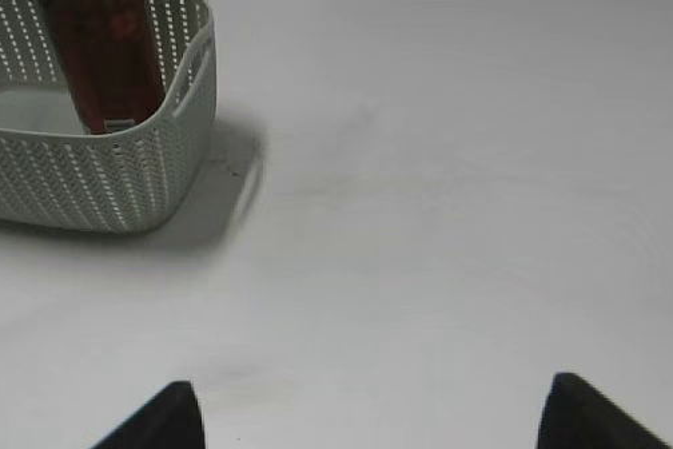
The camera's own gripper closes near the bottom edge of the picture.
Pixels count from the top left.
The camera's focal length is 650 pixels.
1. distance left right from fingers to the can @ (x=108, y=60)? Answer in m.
I'd say 0.139 metres to the left.
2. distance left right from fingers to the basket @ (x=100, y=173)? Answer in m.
I'd say 0.140 metres to the left.
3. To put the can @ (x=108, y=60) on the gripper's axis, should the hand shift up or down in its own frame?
Move the gripper up.
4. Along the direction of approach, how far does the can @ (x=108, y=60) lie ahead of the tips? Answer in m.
About 0.281 metres, forward only.
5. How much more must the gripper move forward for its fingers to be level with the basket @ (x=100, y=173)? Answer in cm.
24.7 centimetres along the approach axis.
